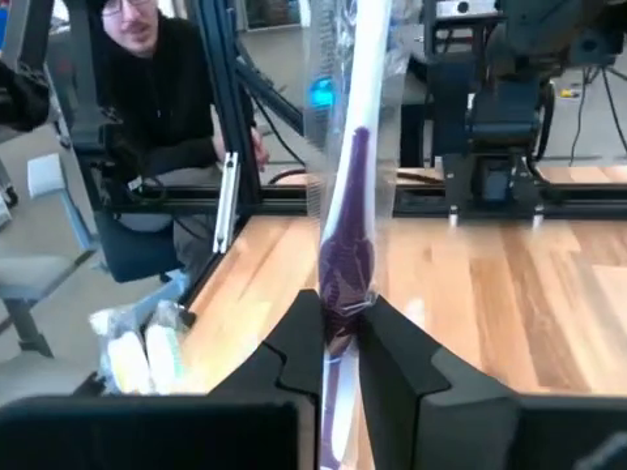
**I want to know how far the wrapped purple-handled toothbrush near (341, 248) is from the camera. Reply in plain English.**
The distance from the camera to the wrapped purple-handled toothbrush near (341, 248) is 9.4 centimeters.

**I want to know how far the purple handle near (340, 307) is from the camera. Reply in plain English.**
The distance from the camera to the purple handle near (340, 307) is 9.7 centimeters.

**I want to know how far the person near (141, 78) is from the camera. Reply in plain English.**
The distance from the camera to the person near (141, 78) is 103.8 centimeters.

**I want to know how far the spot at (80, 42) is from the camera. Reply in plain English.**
The distance from the camera to the spot at (80, 42) is 61.8 centimeters.

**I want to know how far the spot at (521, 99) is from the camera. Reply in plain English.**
The distance from the camera to the spot at (521, 99) is 49.7 centimeters.

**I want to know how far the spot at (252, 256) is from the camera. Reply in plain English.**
The distance from the camera to the spot at (252, 256) is 58.1 centimeters.

